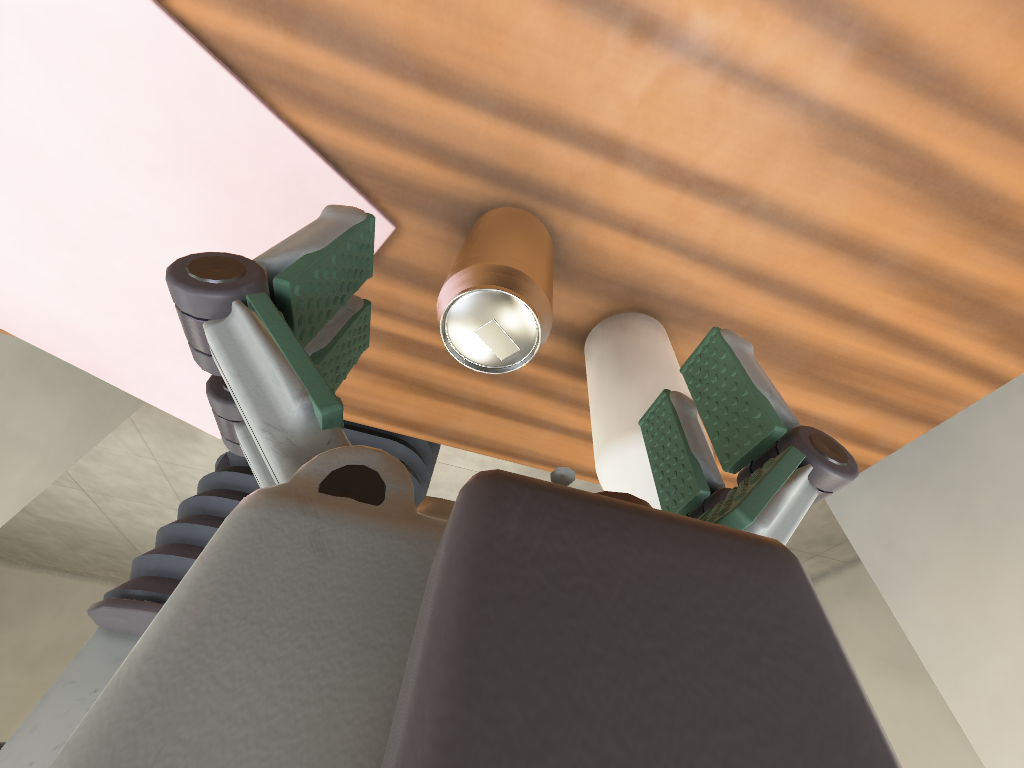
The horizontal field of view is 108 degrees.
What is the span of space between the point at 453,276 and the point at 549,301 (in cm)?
5.3

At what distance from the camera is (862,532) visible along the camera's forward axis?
0.503 metres

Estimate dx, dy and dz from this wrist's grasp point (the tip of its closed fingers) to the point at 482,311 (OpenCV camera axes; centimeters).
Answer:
(-2.2, -2.0, 6.0)

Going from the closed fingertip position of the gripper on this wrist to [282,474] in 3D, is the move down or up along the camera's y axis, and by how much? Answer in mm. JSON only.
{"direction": "down", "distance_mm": 31}

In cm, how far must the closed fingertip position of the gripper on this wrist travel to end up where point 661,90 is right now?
19.4

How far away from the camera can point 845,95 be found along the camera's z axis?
21.4cm

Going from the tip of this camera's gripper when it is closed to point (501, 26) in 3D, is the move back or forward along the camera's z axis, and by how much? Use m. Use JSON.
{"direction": "forward", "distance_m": 0.073}

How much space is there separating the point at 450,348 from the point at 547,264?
0.259 ft

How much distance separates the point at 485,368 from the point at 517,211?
0.114 m

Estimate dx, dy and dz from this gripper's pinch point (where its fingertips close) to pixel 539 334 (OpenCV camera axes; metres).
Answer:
(0.008, -0.009, 0.063)

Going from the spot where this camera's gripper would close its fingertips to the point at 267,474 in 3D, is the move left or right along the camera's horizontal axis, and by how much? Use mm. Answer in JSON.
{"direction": "left", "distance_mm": 60}

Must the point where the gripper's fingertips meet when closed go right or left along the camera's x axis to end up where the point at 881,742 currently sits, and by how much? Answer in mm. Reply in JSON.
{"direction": "right", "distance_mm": 17}

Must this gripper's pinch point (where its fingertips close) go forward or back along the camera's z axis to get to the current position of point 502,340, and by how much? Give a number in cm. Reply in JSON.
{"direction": "forward", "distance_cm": 6.9}

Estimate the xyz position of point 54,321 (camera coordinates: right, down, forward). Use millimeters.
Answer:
(-455, -62, 373)

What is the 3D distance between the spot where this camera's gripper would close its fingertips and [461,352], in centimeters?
8.6

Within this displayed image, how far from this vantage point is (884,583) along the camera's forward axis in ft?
1.525

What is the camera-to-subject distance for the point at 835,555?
6.757 feet

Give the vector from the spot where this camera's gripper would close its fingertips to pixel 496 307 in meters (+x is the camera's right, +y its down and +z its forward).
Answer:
(-0.014, -0.022, 0.057)

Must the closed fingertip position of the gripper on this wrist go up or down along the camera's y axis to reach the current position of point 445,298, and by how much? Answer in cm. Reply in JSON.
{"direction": "up", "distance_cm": 2.8}

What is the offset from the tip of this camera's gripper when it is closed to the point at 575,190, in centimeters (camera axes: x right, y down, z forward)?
(3.8, -11.6, 12.4)
